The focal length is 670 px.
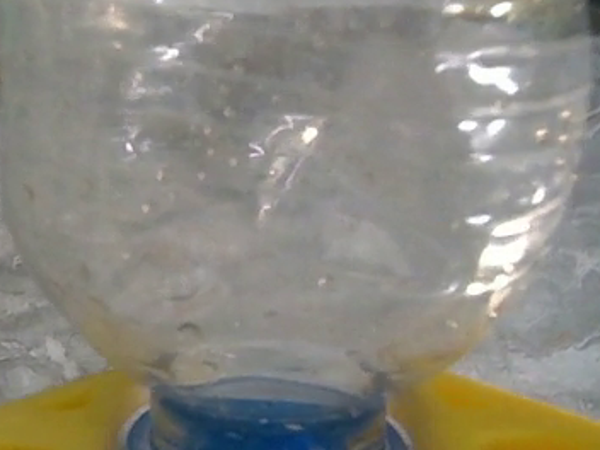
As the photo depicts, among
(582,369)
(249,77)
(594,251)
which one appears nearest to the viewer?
(249,77)

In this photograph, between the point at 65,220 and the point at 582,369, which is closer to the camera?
the point at 65,220

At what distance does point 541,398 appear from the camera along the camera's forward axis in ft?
1.026

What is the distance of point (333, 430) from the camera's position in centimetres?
6.7

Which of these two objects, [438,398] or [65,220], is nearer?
[65,220]

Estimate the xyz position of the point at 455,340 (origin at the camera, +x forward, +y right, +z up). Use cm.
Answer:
(7.1, 1.6, -1.2)

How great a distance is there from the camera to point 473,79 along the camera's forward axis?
61mm

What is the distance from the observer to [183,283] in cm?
6.0

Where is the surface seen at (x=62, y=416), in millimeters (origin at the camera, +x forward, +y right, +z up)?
(76, -27, -22)

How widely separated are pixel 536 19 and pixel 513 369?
0.274 meters

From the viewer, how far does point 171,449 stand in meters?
0.070

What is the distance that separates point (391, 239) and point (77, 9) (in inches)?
1.37

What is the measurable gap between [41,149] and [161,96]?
0.013 meters

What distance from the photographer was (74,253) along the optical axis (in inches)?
2.43

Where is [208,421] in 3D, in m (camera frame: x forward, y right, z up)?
(0.066, -0.009, -0.019)

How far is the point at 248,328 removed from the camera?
0.062 metres

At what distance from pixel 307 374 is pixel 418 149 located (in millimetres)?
23

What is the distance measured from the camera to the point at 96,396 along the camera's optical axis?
82 millimetres

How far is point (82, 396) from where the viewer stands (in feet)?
0.269

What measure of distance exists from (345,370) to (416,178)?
0.065 feet

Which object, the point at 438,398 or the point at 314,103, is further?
the point at 438,398

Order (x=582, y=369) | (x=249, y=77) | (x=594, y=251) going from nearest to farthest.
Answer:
1. (x=249, y=77)
2. (x=582, y=369)
3. (x=594, y=251)
